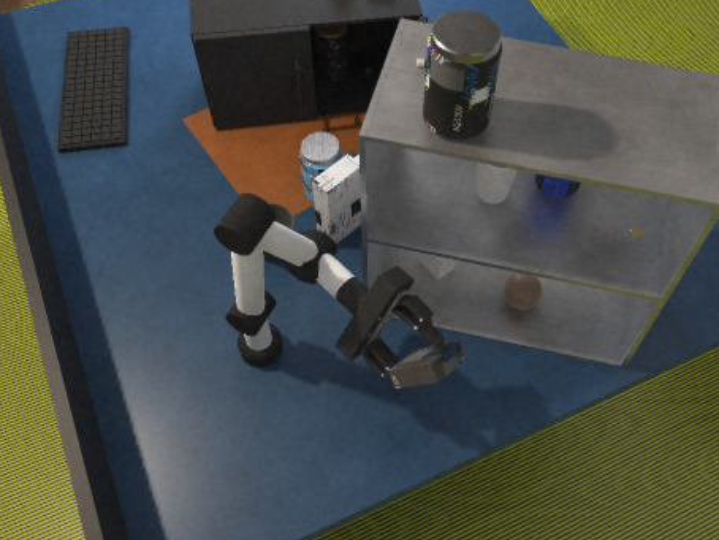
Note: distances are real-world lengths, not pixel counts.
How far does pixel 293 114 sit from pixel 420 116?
641mm

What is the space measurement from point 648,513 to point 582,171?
1194 millimetres

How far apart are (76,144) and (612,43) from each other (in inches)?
78.60

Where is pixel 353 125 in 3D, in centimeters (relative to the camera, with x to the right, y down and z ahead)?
(-1.1, -30.2, 156.6)

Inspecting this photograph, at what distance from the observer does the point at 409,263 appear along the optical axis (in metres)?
1.362

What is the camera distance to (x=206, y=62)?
141.1 cm

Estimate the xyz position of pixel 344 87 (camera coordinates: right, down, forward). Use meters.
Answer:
(-0.032, -0.395, 1.619)

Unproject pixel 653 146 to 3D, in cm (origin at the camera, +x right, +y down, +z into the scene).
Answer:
(37.4, -15.8, 92.4)

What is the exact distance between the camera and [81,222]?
1437 mm

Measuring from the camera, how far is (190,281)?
4.462 ft

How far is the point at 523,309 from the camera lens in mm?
1303

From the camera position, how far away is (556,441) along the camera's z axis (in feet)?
6.128

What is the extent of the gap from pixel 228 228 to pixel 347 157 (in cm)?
42.3

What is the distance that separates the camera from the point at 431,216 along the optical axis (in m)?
1.145

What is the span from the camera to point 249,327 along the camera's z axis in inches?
45.20

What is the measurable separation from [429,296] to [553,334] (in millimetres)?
226

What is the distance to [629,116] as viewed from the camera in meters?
0.954
